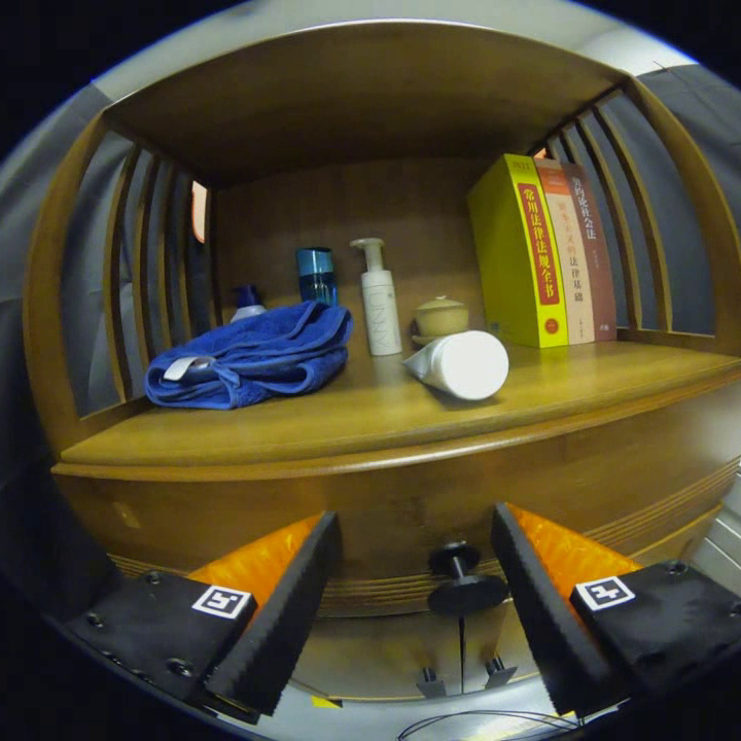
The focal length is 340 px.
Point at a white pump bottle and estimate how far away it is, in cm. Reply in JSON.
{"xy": [379, 297], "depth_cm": 43.8}
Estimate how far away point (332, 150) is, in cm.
36.9
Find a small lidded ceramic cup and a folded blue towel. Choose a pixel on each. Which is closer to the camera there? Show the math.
Small lidded ceramic cup: pixel (442, 314), depth ≈ 41.6 cm
Folded blue towel: pixel (253, 354), depth ≈ 24.3 cm
Comparison: 24.3 < 41.6
Answer: folded blue towel
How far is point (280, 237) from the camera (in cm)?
43.6
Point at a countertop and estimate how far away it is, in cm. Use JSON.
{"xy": [360, 413], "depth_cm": 18.3}
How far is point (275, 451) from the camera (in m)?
0.143
